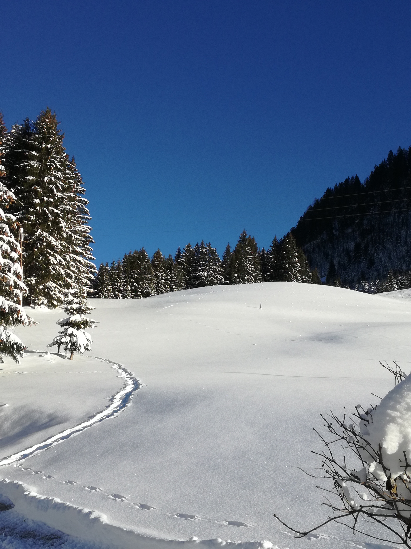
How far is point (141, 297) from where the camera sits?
59.1 metres

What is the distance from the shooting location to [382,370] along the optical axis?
12.0m

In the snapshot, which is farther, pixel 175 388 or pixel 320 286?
pixel 320 286

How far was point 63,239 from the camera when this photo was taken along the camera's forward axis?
90.3ft

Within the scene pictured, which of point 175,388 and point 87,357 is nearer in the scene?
point 175,388

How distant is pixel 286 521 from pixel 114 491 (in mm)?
1922

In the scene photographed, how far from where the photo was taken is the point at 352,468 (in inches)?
169

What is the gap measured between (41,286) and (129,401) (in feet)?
62.2

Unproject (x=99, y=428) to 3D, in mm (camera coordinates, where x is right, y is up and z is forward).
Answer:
(-1785, -2604, 6379)

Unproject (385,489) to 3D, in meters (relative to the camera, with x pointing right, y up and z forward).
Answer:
(1.00, -1.19, 2.09)

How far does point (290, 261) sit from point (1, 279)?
176ft

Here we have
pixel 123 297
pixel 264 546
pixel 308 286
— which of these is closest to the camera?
pixel 264 546

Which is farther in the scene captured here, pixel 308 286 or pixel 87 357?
pixel 308 286

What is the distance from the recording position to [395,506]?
1920 millimetres

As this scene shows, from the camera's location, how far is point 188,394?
26.8ft

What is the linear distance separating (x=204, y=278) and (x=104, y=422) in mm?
52581

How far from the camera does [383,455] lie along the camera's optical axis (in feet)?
6.48

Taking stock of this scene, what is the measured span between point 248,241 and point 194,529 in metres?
62.8

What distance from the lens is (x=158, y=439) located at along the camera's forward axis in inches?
224

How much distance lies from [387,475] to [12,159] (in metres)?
31.3

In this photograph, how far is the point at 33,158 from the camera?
2581 cm

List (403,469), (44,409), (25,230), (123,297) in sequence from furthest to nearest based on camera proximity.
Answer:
(123,297) > (25,230) > (44,409) > (403,469)

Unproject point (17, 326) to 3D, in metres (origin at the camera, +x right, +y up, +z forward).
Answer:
(-10.97, -3.05, 21.98)
